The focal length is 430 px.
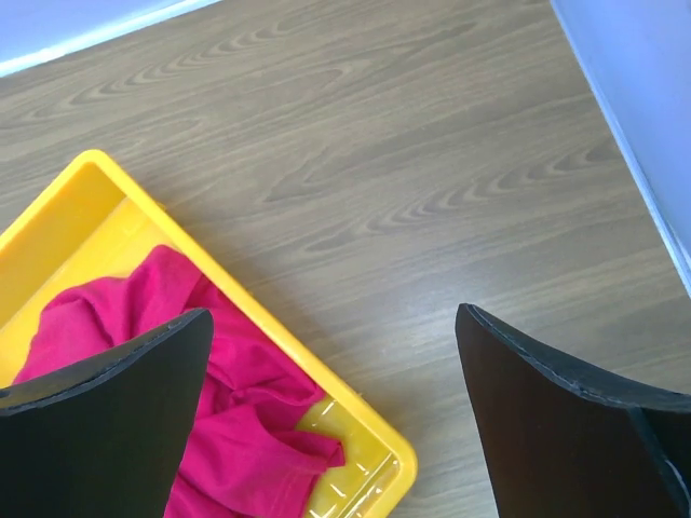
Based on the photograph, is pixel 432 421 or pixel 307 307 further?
pixel 307 307

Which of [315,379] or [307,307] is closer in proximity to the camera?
[315,379]

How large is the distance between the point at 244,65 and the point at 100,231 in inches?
8.63

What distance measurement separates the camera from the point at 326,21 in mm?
434

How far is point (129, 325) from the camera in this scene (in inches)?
12.56

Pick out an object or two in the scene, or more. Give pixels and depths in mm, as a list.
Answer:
- tray (270, 335): 301 mm

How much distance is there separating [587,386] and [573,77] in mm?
396

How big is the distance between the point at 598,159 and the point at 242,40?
1.198ft

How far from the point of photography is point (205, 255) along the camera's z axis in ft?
1.060

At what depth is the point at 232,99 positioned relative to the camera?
427 mm

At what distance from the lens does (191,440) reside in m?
0.307

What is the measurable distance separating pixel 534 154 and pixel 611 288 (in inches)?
5.08

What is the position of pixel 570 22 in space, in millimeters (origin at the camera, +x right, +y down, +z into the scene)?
(210, -226, 398)

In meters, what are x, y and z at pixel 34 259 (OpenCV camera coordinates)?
(-0.284, -0.002, 0.382)

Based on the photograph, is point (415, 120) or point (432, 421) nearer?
point (432, 421)

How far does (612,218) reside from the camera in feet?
1.149

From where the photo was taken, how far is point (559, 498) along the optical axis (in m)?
0.079

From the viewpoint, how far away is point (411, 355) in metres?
0.347
